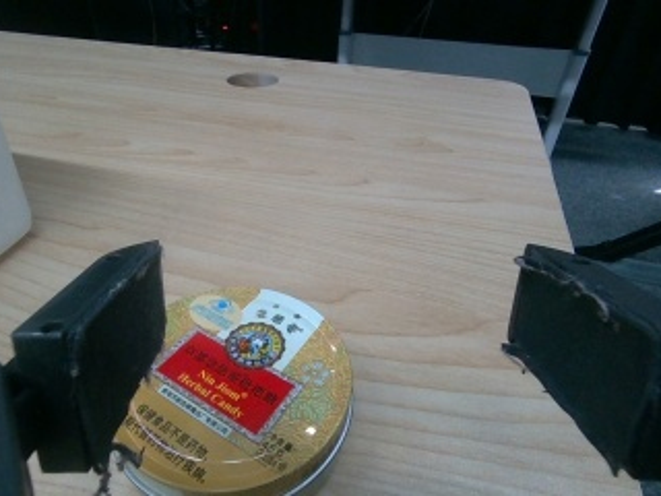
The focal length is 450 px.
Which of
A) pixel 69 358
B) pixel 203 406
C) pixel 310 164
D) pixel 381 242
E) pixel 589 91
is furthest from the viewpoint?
pixel 589 91

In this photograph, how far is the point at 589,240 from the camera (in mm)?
1243

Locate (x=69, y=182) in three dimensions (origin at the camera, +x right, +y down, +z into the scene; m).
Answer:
(-0.153, -0.038, 0.250)

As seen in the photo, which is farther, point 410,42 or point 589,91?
point 589,91

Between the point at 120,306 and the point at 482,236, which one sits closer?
the point at 120,306

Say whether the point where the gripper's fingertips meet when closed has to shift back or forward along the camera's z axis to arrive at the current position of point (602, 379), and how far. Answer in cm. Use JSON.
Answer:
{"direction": "back", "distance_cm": 3.8}

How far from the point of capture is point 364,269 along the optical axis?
0.204 metres

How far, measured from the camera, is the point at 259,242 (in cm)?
21.5

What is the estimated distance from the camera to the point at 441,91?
417 millimetres

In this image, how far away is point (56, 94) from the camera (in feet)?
1.208

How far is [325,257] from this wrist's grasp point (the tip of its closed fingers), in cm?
9.7

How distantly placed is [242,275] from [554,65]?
4.533 ft

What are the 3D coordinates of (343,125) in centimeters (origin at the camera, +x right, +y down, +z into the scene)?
(0.9, -9.2, 34.0)

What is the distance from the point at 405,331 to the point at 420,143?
0.598ft

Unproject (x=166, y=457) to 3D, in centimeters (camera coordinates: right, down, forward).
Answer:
(-4.0, 5.1, 10.5)

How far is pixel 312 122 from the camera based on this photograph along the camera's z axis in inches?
13.47

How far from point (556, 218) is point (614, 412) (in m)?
0.199

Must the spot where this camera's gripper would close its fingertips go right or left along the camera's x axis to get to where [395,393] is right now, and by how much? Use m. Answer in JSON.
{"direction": "right", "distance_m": 0.022}

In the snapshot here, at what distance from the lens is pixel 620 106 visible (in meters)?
1.725

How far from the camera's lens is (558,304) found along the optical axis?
8.4cm

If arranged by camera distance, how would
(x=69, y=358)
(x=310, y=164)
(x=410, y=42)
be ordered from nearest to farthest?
(x=69, y=358)
(x=310, y=164)
(x=410, y=42)

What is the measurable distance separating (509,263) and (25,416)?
0.201 meters

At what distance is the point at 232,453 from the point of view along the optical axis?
10.7cm

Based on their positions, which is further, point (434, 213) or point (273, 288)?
point (434, 213)

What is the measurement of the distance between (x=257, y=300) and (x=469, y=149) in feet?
0.729

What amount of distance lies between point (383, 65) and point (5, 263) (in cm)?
132.6

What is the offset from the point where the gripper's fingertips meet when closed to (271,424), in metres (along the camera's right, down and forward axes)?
(-0.014, 0.039, 0.002)
